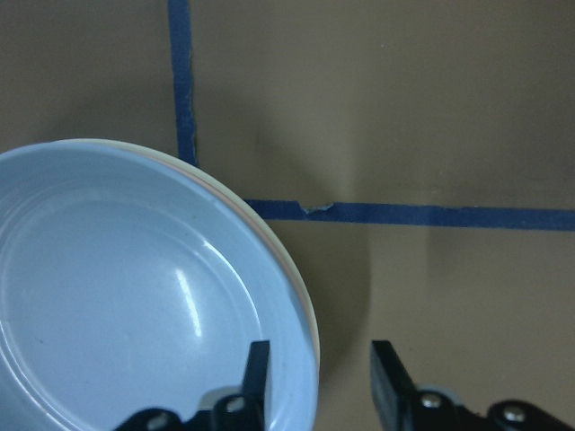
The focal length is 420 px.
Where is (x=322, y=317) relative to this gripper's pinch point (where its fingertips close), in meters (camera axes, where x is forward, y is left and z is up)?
(0.075, -0.007, 0.000)

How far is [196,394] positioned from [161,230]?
9.8 centimetres

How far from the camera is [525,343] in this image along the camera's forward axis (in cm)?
22.3

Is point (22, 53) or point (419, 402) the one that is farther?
point (22, 53)

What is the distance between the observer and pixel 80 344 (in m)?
0.241

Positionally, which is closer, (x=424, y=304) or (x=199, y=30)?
(x=199, y=30)

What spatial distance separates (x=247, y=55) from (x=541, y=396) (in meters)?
0.241

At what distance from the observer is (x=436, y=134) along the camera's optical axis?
0.202m

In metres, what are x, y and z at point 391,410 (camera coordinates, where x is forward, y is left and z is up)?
(0.126, -0.031, -0.059)

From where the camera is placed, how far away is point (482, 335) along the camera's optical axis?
225mm

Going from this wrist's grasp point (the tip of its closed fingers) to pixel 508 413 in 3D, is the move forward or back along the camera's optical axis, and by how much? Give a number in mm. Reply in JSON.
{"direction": "back", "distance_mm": 57}

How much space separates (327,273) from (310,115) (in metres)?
0.084

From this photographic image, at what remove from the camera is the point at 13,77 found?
0.223m

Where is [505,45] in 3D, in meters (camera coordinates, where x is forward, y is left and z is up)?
(0.188, -0.098, 0.077)

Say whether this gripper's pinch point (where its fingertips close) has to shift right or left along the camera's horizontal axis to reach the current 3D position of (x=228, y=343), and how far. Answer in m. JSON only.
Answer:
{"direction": "left", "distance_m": 0.045}

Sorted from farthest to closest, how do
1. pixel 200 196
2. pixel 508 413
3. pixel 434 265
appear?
pixel 434 265
pixel 200 196
pixel 508 413

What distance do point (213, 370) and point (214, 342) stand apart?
0.017 m

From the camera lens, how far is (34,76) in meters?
0.221

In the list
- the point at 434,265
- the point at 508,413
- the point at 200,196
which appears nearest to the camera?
the point at 508,413

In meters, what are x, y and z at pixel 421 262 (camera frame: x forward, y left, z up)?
(0.219, -0.069, -0.025)

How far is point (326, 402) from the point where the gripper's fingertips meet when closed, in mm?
105

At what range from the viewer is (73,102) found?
0.222m

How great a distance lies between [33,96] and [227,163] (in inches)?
4.40

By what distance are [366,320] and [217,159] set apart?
119mm

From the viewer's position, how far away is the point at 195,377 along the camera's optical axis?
23.6cm

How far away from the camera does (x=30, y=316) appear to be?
24.0 cm

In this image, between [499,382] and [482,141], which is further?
[499,382]
